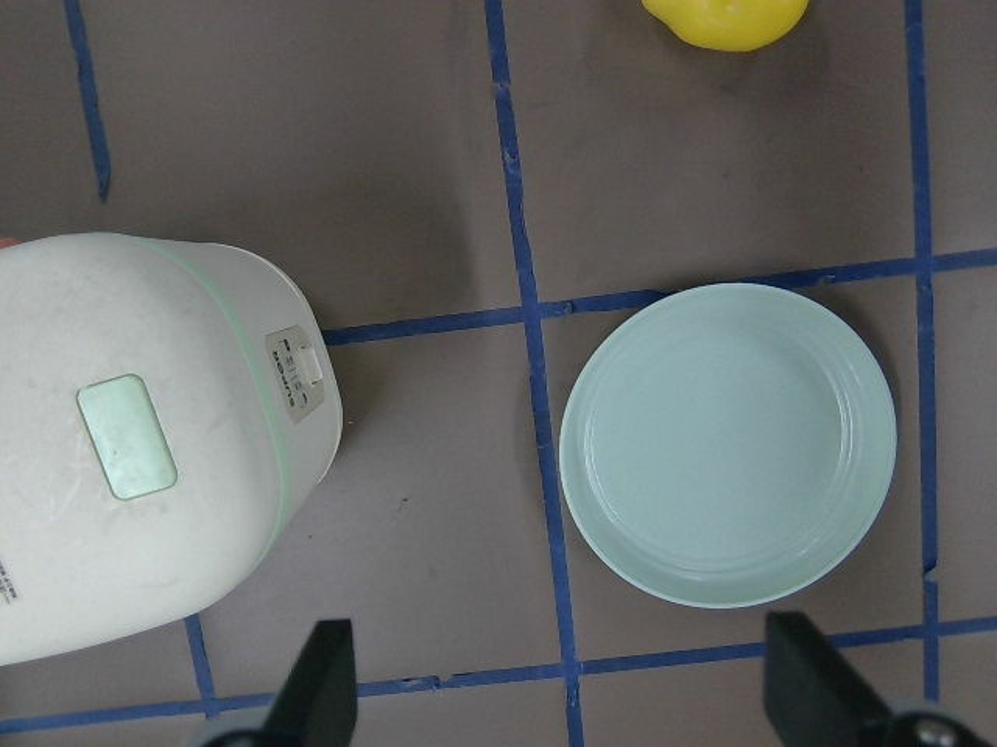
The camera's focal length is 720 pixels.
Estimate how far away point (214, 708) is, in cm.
49.8
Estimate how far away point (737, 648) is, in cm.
48.4
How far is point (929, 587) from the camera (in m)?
0.474
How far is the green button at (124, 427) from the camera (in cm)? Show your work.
True span ~ 4.4 cm
Opposite edges: (107, 381), (148, 492)
Span in the image = sqrt((148 - 107)**2 + (492 - 381)**2) = 118 px
Distance = focal length * true span / span in the image = 720 * 4.4 / 118 = 26.8 cm
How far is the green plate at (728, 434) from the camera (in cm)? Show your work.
True span ~ 20.3 cm
Opposite edges: (609, 564), (847, 327)
Span in the image = sqrt((847 - 609)**2 + (564 - 327)**2) = 336 px
Distance = focal length * true span / span in the image = 720 * 20.3 / 336 = 43.5 cm
